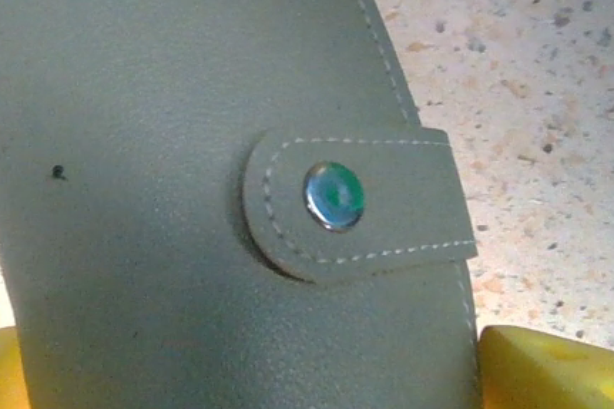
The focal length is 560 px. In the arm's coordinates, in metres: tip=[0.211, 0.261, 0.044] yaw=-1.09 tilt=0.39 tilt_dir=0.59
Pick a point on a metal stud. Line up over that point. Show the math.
Metal stud: at (334, 197)
Going straight down, the gripper lands at: (259, 355)
Error right in the image ≈ 0.011 m
Error up in the image ≈ 0.029 m
Image right, in the arm's axes = (cos(yaw), sin(yaw)) = (cos(-1.09), sin(-1.09)) = (0.462, -0.887)
Image up, in the arm's axes = (-sin(yaw), cos(yaw)) = (0.887, 0.462)
Move = error right × image right + error up × image up = 0.011 × (0.462, -0.887) + 0.029 × (0.887, 0.462) = (0.031, 0.004) m
Goal = tip + move = (0.211, 0.261) + (0.031, 0.004) = (0.242, 0.265) m
Distance to move = √(0.031² + 0.004²) = 0.031 m
Lined up before the move (within 0.02 m)? 0.031 ≥ 0.02, so no
